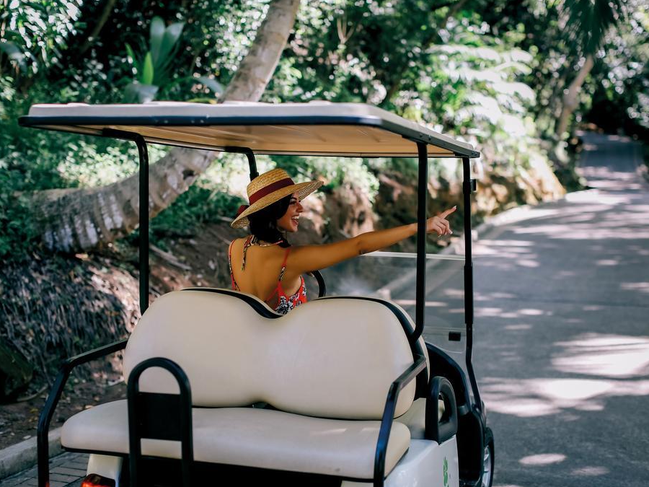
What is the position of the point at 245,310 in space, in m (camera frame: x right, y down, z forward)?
(-0.30, 0.26, 2.85)

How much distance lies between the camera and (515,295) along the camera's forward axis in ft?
30.7

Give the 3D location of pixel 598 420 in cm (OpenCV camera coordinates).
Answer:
(190, 123, 516)

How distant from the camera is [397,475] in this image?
2407 millimetres

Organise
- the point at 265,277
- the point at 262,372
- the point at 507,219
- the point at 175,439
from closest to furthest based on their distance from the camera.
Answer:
1. the point at 175,439
2. the point at 262,372
3. the point at 265,277
4. the point at 507,219

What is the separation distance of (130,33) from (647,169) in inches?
1237

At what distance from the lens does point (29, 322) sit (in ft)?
17.6

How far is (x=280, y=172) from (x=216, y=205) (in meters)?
5.26

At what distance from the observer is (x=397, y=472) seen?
7.92 ft

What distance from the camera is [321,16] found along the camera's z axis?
1182 cm

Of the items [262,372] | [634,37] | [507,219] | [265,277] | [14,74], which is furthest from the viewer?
[634,37]

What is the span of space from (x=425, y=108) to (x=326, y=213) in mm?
5923

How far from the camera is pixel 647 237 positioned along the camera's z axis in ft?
44.8

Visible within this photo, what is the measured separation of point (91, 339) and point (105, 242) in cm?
98

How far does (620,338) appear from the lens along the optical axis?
7.29 meters

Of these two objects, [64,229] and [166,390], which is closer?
[166,390]

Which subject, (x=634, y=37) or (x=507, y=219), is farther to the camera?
(x=634, y=37)

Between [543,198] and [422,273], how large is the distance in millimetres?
18955

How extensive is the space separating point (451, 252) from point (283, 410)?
9.18 m

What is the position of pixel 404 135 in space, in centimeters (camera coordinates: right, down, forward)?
(26, -35, 243)

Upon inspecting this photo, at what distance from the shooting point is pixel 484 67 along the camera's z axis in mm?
15965

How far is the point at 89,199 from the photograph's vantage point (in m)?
6.29

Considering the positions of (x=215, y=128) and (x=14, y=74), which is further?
(x=14, y=74)
